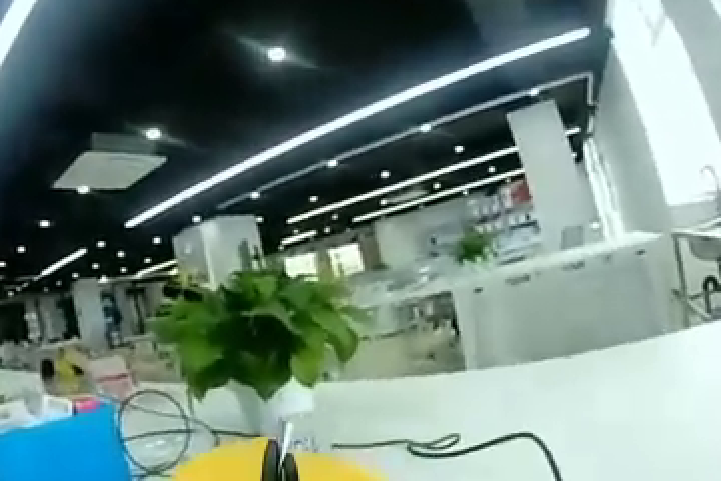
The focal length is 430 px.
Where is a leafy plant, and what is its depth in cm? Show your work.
Location: (265, 329)
Opposite edges: (179, 356), (350, 307)
Size in pixels = √((350 - 179)² + (356 - 307)²) = 178 px
Physical size ≈ 29.9 cm
Distance from the camera = focal length · physical size / size in pixels = 430 · 29.9 / 178 = 72.2 cm
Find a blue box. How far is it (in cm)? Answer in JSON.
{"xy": [61, 467], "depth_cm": 46.4}
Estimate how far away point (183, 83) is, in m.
3.156
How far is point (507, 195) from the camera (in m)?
4.818
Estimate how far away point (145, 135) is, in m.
3.761
